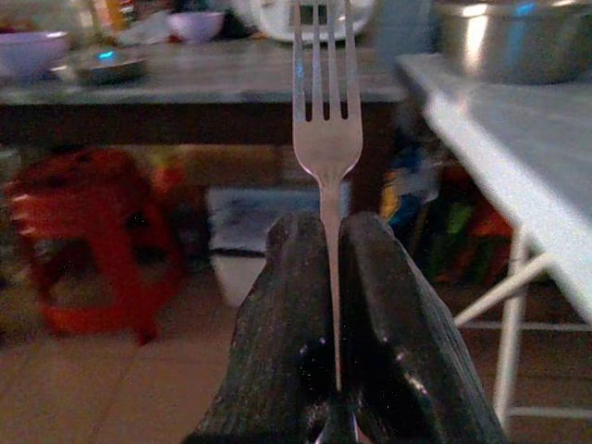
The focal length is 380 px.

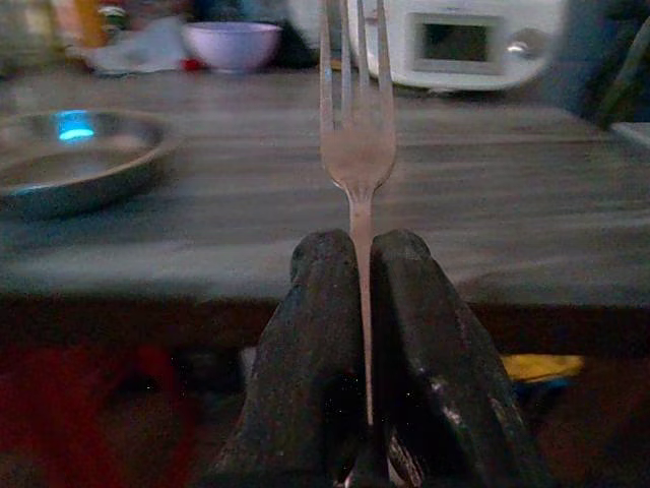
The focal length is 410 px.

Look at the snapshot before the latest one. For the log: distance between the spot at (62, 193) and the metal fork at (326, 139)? around 917 millimeters
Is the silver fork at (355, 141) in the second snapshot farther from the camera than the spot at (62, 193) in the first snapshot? no
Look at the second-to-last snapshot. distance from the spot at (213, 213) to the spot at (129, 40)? around 553 millimeters
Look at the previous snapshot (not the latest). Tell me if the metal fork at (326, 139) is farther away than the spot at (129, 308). no
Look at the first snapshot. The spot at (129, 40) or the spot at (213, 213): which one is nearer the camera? the spot at (129, 40)
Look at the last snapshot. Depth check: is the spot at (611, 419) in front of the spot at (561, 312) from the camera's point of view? no
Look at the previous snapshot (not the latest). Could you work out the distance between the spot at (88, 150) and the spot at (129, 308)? around 447 millimeters
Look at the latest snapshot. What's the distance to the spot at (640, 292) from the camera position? around 201 millimeters
